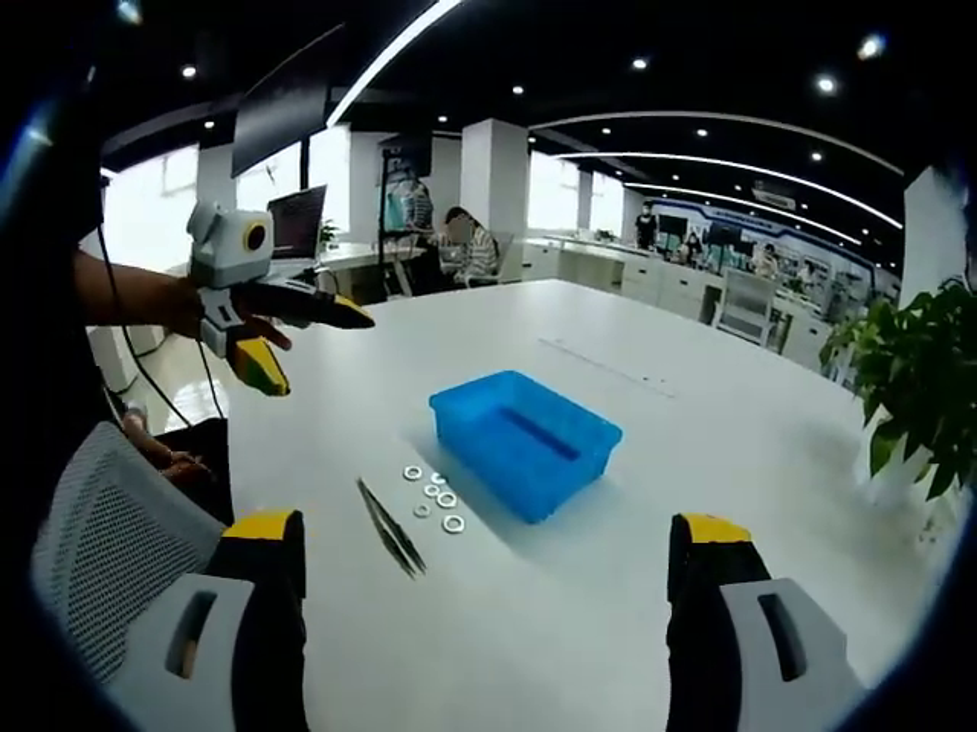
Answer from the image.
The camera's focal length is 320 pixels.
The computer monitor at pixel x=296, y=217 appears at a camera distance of 30.4 in.
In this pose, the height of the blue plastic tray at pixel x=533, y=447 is 2.2 in.
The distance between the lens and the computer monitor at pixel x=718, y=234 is 144.2 in.
